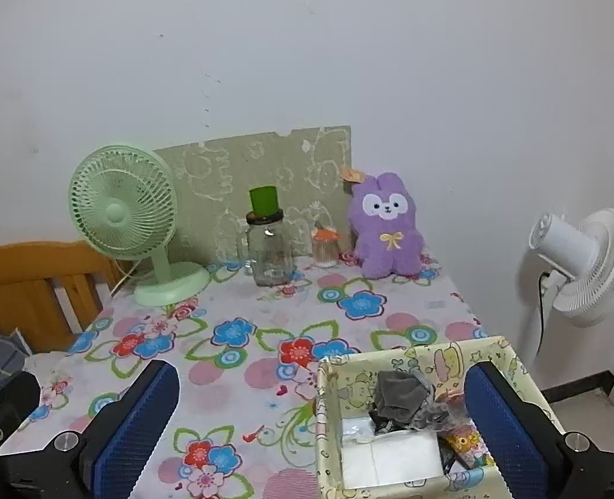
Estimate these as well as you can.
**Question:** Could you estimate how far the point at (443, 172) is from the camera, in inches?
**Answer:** about 29.8in

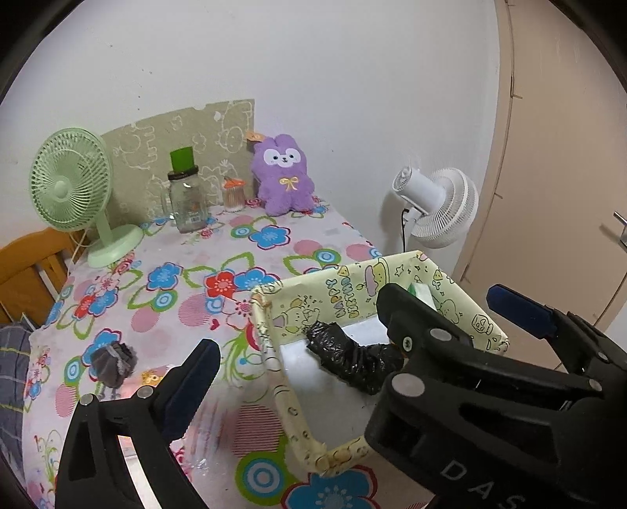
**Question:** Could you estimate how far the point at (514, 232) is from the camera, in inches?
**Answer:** about 31.4in

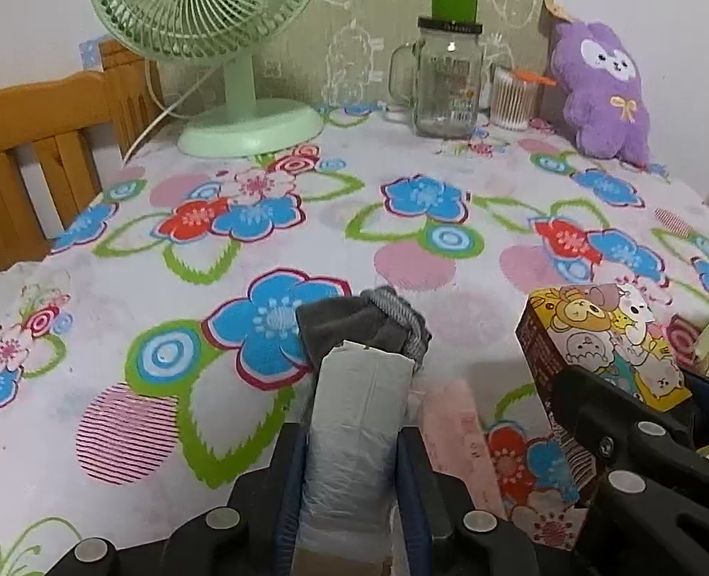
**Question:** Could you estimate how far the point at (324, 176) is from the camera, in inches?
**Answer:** about 15.2in

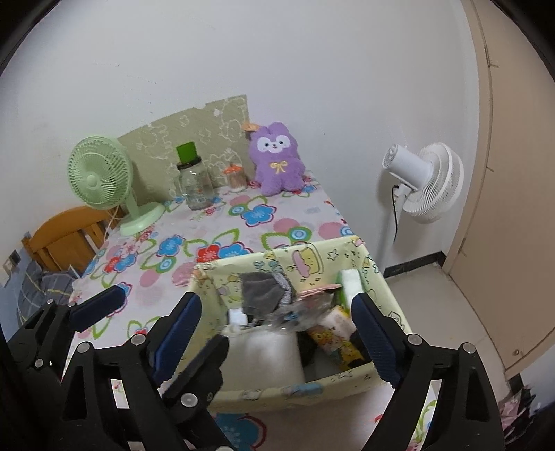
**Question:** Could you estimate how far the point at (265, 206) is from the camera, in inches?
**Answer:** about 20.5in

